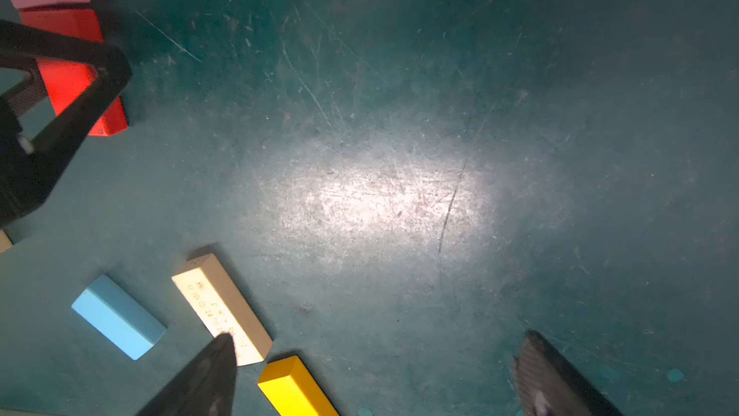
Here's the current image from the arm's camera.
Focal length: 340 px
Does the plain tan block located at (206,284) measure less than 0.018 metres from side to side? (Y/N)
N.

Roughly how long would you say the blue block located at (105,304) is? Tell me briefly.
Approximately 0.059 metres.

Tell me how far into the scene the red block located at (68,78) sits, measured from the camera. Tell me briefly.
About 0.160 metres.

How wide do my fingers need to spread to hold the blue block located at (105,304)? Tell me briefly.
I'd say 0.032 metres.

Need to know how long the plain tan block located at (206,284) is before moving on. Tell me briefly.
Estimated 0.080 metres.

